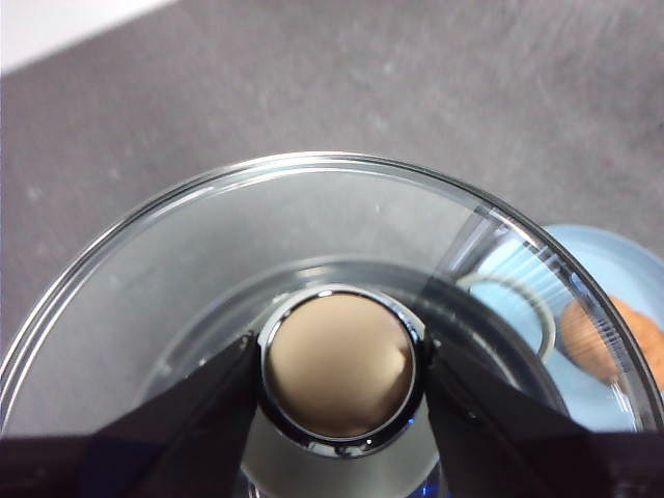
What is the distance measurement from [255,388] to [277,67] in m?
0.54

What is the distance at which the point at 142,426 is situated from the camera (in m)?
0.08

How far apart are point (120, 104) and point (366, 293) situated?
1.778ft

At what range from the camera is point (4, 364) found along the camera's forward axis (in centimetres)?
15.9

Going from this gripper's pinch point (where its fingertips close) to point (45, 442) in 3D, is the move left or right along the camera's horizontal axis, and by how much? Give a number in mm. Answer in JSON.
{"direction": "left", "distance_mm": 36}

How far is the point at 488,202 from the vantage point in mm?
195

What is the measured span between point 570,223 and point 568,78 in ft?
0.69

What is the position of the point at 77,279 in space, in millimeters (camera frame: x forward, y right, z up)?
(171, -95, -11)

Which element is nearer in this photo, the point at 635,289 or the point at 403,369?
the point at 403,369

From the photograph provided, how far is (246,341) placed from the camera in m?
0.12

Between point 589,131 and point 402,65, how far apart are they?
230 millimetres

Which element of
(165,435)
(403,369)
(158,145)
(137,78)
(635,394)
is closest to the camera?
(165,435)

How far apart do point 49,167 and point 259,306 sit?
41.9cm

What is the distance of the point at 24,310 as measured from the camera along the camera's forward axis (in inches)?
17.03

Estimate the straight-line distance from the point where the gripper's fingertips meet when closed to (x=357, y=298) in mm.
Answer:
23

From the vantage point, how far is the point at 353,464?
12.2 centimetres

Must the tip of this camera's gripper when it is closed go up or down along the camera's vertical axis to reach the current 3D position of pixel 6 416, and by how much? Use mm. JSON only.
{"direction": "down", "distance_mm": 27}

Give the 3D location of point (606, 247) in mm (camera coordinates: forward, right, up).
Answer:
(444, 250, 2)

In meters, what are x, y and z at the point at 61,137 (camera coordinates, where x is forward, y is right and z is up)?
(0.531, -0.312, 0.126)

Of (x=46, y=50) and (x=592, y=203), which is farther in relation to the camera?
(x=46, y=50)

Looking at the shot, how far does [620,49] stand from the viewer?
592mm

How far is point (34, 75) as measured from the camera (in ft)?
1.90

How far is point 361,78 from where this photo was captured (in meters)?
0.57

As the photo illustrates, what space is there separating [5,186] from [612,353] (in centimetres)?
56.9

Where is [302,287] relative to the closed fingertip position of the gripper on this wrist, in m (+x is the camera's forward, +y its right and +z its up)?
(0.091, -0.018, 0.009)

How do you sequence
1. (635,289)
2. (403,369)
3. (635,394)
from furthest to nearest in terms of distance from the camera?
(635,289), (635,394), (403,369)
